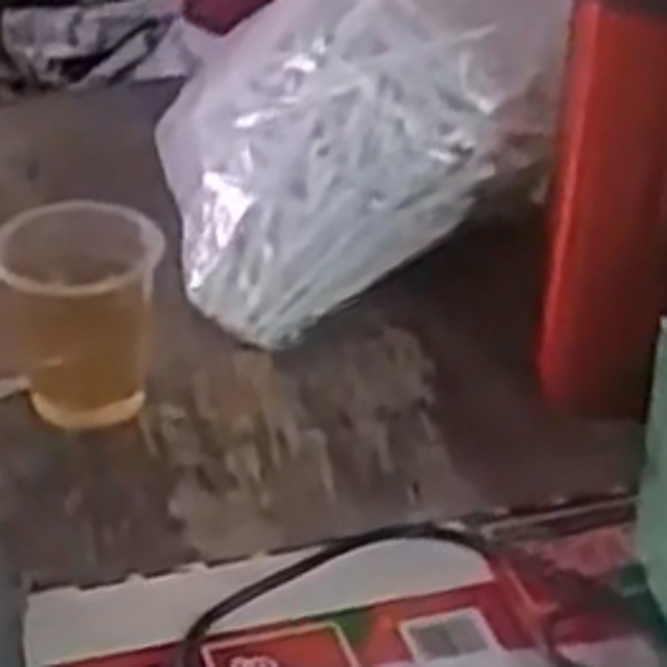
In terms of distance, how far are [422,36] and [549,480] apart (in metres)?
0.187

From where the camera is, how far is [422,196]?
66.7cm

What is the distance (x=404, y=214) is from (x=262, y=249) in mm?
61

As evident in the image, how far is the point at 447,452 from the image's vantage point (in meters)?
0.645

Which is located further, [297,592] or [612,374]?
[612,374]

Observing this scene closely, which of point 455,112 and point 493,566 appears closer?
point 493,566

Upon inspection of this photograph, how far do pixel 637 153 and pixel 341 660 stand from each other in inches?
8.61

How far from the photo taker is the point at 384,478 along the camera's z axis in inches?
24.42

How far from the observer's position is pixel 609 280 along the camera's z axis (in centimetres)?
63.5

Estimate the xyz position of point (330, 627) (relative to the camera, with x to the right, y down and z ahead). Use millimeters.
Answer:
(-1, 102, 553)

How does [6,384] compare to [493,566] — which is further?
[6,384]

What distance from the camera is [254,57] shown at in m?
0.696

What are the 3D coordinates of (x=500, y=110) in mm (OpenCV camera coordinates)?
(65, -87, 657)

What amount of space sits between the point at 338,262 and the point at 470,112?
80mm

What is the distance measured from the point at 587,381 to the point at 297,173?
0.471 ft

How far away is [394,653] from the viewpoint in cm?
54.7

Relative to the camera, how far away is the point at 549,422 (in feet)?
2.157

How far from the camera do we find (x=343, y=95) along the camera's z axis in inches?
25.78

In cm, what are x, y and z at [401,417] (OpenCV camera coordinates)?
(2.8, 3.4, 66.1)

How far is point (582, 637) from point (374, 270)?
0.204 m

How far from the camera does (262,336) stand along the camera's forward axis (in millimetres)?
688
